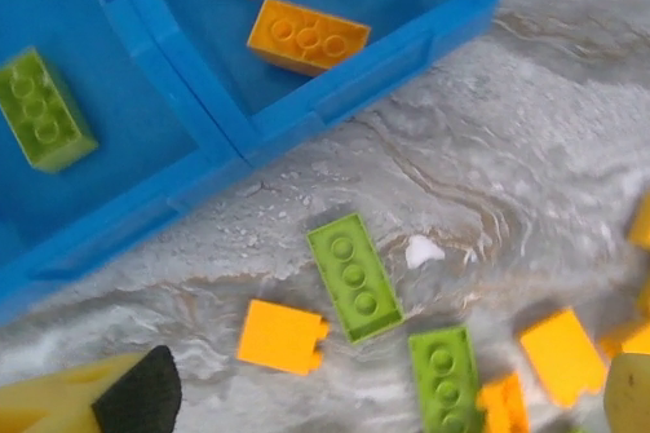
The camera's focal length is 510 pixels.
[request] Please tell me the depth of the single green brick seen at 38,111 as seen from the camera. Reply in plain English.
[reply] 287mm.
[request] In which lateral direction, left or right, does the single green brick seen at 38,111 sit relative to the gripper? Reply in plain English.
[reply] Left, that's it.
